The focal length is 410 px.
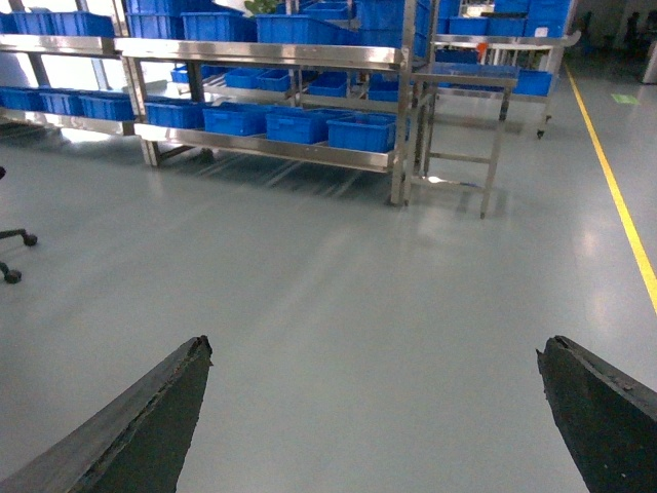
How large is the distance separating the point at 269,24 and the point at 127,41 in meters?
1.020

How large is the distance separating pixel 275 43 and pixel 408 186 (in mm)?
1111

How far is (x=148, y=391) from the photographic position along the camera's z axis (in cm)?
7.7

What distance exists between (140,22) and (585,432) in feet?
10.307

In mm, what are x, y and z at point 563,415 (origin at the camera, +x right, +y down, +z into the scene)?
(51, 36, 91)

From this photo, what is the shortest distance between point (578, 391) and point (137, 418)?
3.40 inches

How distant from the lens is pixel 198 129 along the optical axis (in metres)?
2.813

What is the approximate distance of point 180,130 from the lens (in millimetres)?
2783

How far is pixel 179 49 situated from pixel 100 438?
9.504 feet

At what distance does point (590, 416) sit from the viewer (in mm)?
83

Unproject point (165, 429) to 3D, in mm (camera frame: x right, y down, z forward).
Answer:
(-32, 33, 79)

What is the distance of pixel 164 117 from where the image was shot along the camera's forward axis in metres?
2.822

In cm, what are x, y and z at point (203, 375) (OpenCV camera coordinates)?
(-3.1, 2.8, 9.7)

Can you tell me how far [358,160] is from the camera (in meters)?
2.397

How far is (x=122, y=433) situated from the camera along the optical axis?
68mm

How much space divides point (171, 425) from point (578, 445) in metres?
0.084

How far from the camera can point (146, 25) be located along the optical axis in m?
2.542

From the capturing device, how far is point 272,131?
256.7cm
